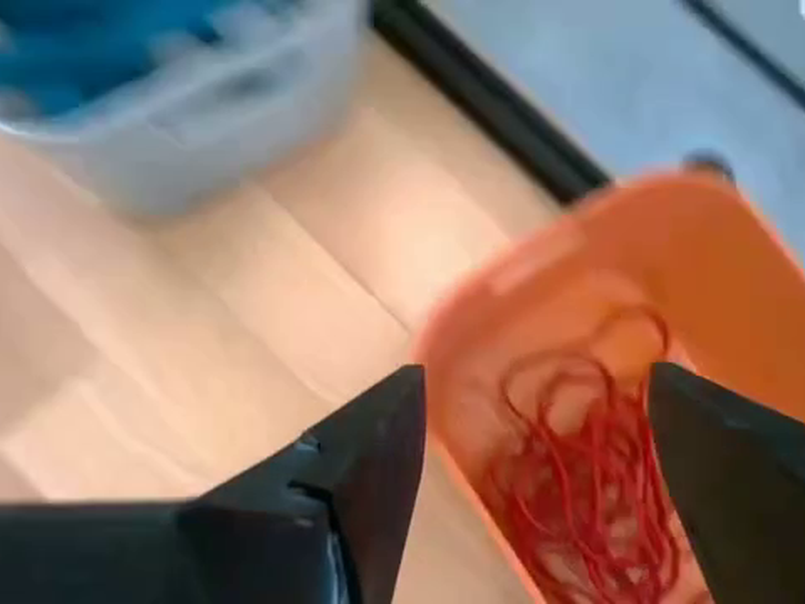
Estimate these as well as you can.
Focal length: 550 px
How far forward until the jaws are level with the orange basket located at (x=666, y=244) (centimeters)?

approximately 13.0 centimeters

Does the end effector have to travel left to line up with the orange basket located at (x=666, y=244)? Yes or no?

no

